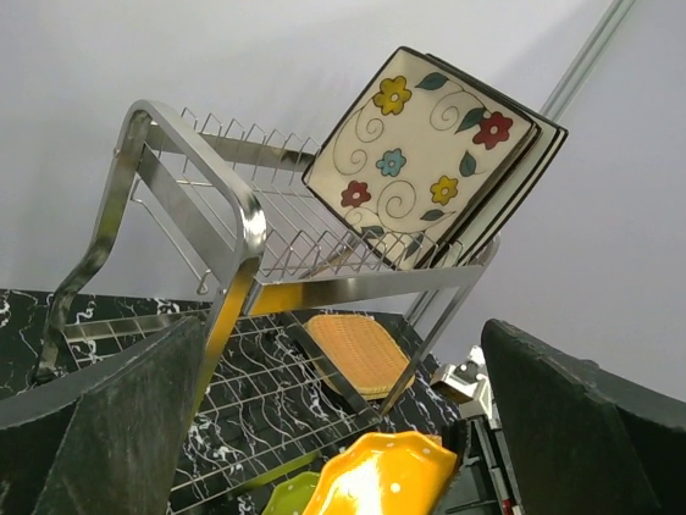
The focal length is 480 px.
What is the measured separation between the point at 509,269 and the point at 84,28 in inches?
33.31

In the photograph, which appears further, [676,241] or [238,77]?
[676,241]

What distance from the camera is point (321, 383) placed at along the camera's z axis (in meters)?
0.839

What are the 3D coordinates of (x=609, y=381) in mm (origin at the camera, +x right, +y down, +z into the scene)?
(54, 25, 93)

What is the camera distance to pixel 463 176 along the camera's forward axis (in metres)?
0.516

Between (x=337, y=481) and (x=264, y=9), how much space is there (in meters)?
0.574

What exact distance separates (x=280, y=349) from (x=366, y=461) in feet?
1.492

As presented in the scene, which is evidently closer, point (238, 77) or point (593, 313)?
point (238, 77)

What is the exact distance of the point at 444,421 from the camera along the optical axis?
0.909 meters

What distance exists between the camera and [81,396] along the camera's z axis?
0.084m

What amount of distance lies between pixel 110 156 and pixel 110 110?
6.5cm

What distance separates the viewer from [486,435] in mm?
447

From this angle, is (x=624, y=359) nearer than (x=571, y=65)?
Yes

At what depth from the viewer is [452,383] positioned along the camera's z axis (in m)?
0.484

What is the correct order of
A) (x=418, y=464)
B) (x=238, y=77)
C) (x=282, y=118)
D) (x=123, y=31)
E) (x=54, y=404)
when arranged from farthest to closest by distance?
1. (x=282, y=118)
2. (x=238, y=77)
3. (x=123, y=31)
4. (x=418, y=464)
5. (x=54, y=404)

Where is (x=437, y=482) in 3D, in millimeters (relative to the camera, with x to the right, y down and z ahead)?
(90, 215, 444)

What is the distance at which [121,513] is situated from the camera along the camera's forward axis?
0.093m

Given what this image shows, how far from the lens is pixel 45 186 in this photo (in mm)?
636

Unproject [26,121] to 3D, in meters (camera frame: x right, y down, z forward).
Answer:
(-0.382, -0.164, 0.581)

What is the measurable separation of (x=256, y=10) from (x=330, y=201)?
272 millimetres

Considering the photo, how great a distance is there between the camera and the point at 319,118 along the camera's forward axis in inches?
30.10

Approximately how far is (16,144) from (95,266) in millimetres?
232

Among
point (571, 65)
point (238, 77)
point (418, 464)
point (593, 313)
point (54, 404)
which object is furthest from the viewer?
point (571, 65)
